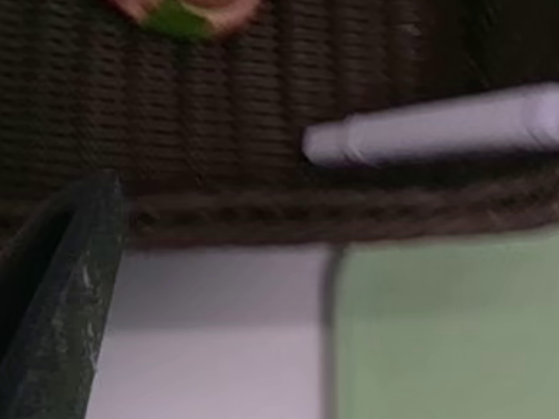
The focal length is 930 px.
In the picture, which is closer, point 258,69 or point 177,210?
point 177,210

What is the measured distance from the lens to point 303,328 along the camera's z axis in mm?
364

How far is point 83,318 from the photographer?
109 millimetres

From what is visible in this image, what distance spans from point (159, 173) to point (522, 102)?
16.1 cm

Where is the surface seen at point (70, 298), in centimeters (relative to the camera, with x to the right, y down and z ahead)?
(-2.2, 1.0, 10.3)

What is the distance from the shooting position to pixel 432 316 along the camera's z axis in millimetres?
357

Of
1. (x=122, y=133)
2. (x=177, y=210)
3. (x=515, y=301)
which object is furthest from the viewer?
(x=122, y=133)

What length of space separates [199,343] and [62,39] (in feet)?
0.46

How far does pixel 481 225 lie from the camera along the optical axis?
0.27 m

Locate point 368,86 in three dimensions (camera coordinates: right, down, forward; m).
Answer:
(0.037, -0.050, 0.376)

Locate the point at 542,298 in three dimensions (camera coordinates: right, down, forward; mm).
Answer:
(104, 35, 354)

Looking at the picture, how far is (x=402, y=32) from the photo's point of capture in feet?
1.25

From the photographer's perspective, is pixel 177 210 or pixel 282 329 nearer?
pixel 177 210

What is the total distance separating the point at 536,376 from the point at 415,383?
0.05m

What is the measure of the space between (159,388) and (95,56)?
0.455 ft

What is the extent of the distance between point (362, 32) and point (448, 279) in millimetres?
109

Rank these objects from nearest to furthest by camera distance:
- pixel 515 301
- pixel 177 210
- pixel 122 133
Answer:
1. pixel 177 210
2. pixel 515 301
3. pixel 122 133

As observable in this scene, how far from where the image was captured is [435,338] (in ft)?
1.16

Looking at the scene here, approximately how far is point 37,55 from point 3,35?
18 mm

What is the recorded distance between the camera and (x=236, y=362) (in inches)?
14.31

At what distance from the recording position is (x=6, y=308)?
9.9 cm

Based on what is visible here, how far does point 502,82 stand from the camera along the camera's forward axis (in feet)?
1.16
